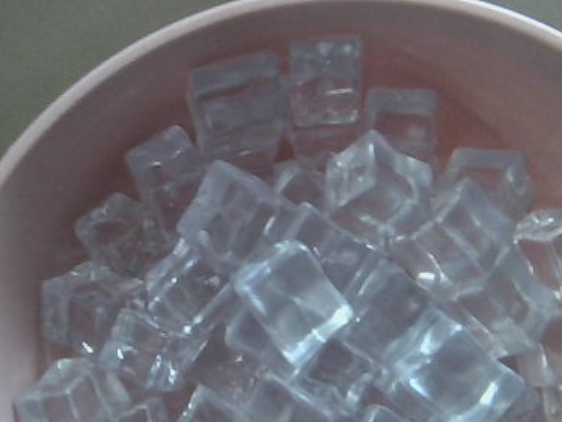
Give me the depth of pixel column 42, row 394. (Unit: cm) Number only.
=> 19.7
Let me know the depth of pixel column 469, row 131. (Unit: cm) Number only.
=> 21.5
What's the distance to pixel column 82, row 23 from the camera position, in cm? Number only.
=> 24.8
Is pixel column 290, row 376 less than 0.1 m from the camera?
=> No
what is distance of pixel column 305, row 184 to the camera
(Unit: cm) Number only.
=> 20.1
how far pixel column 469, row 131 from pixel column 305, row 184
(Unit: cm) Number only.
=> 5.4
